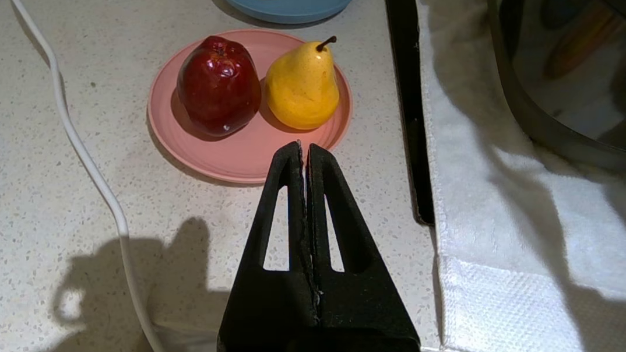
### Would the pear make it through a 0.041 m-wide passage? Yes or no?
No.

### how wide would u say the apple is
0.069 m.

